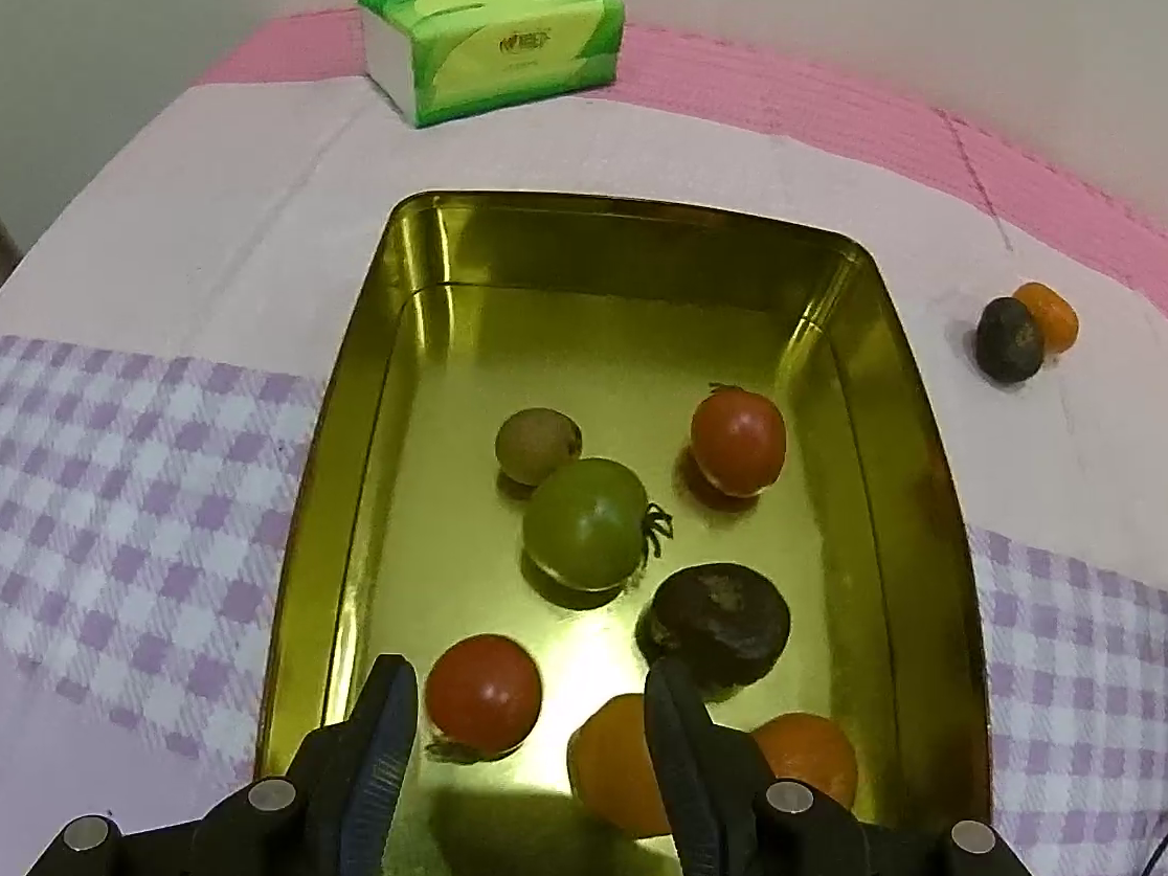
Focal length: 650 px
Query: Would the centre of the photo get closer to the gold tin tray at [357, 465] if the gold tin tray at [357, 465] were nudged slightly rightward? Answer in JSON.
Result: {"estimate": "yes"}
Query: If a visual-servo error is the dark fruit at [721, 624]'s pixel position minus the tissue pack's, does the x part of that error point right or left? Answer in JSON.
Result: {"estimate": "right"}
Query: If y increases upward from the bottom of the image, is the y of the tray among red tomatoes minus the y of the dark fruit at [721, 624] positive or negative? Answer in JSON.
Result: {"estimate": "positive"}
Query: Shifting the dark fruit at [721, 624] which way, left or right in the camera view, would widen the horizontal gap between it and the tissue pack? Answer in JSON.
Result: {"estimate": "right"}
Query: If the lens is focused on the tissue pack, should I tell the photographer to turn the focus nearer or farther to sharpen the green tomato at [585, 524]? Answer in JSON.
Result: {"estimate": "nearer"}
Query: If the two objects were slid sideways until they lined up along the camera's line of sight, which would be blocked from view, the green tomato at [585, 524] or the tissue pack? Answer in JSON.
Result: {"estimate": "the tissue pack"}
